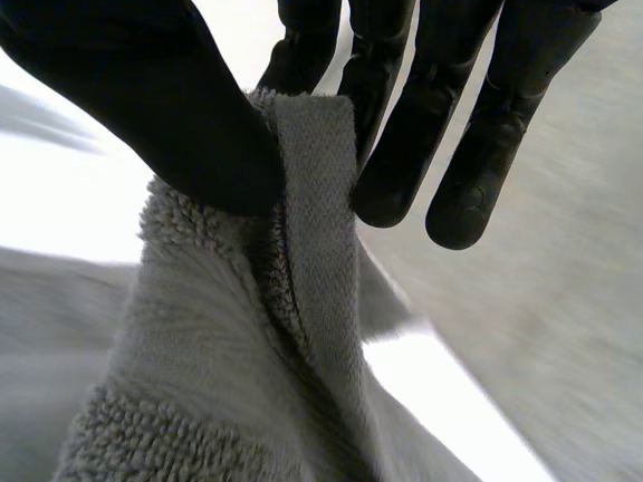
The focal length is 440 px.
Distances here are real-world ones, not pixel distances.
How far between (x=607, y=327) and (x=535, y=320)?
0.079m

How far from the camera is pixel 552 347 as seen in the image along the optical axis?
1.788 ft

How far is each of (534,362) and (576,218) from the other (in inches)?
7.43

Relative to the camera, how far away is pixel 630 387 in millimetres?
490

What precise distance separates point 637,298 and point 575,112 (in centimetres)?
24.5

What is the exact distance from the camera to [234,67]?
2.462 ft

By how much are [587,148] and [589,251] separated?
13.1cm

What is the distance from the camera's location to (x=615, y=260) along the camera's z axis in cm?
51.6

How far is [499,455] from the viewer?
1.577 ft

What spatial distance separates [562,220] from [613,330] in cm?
14.3

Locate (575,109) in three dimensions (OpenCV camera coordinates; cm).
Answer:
(33.0, -17.1, 56.9)

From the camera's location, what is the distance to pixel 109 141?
0.453 m

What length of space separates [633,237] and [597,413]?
8.17 inches

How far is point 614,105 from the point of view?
21.29 inches

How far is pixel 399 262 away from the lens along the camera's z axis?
700mm

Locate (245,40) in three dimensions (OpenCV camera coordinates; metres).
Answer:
(-0.127, -0.334, 0.724)

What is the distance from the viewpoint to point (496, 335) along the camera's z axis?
59.0 centimetres

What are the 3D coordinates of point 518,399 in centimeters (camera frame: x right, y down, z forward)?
(25.0, 20.2, 56.0)

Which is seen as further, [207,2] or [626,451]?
[207,2]
